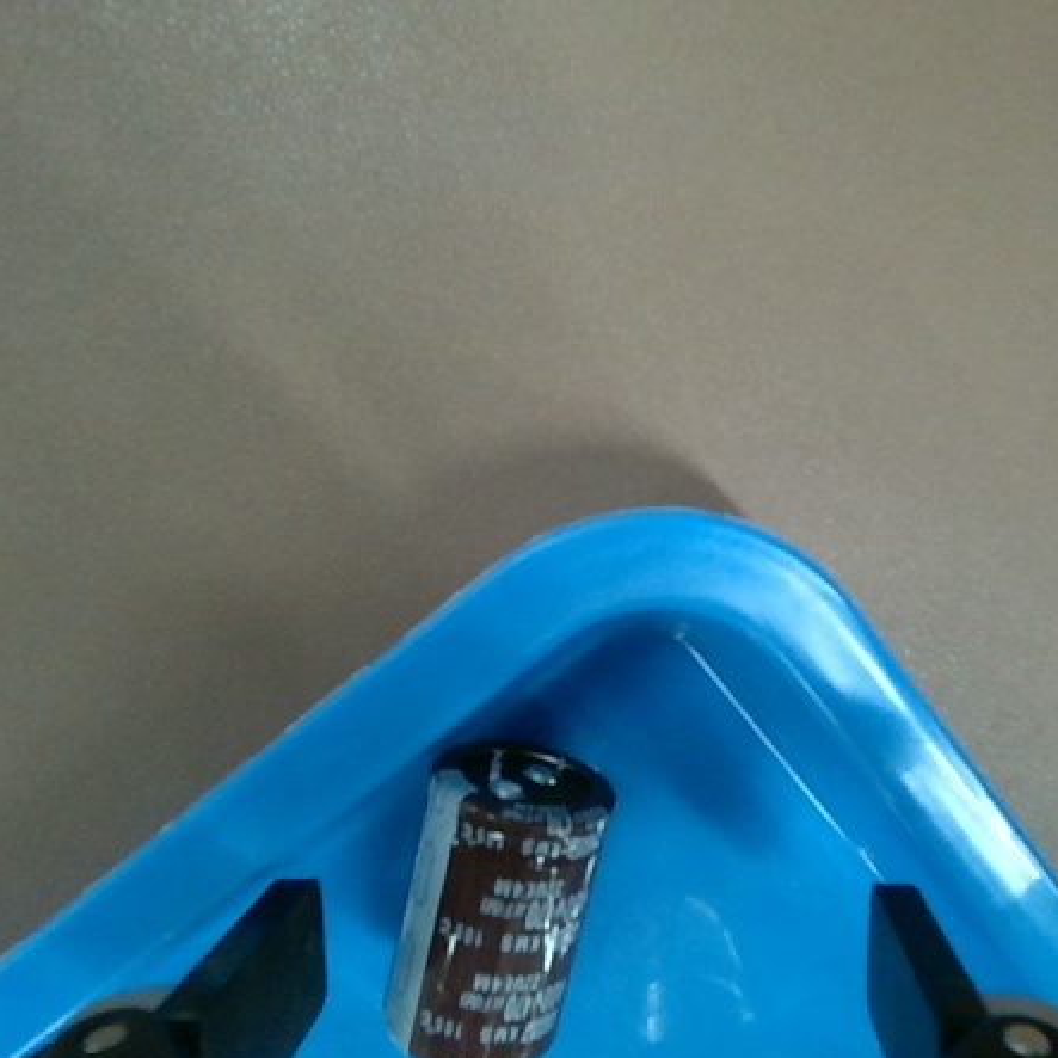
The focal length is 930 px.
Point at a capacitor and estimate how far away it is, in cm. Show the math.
Position in the image: (517, 813)
Edges: (410, 894), (578, 928)
Size in pixels = √((578 - 410)² + (928 - 894)²) = 171 px
True size ≈ 2.7 cm
Distance = focal length · true size / size in pixels = 930 · 2.7 / 171 = 14.7 cm
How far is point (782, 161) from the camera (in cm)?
15.0
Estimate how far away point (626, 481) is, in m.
0.158
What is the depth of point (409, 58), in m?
0.142
